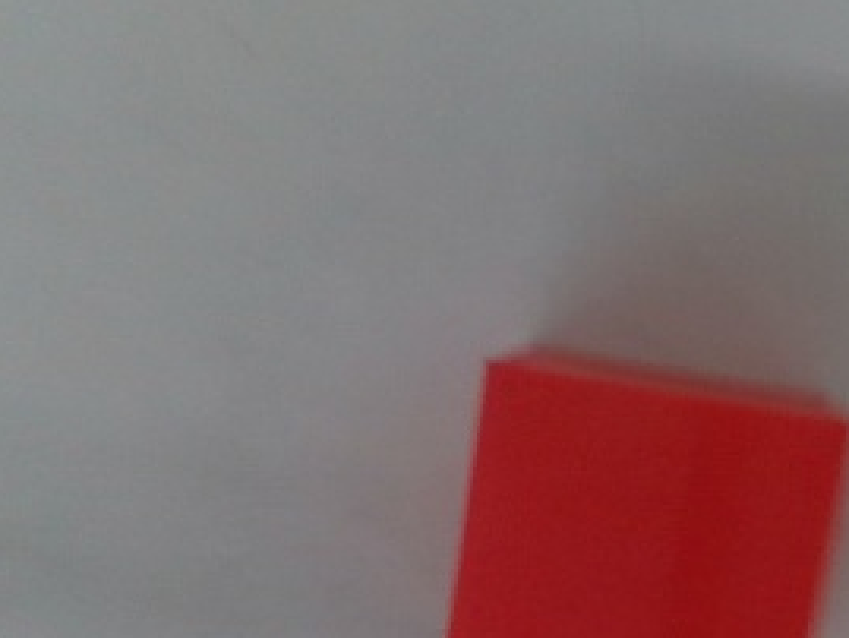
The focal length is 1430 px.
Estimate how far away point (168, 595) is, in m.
0.253
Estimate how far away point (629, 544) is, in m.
0.178
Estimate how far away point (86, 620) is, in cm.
25.4
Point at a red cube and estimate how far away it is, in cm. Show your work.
Pixel: (654, 484)
Edge pixels: (466, 527), (820, 589)
Size in the image = √((820 − 466)² + (589 − 527)²) = 359 px
Actual size ≈ 4.5 cm
Depth = focal length × actual size / size in the image = 1430 × 4.5 / 359 = 17.9 cm
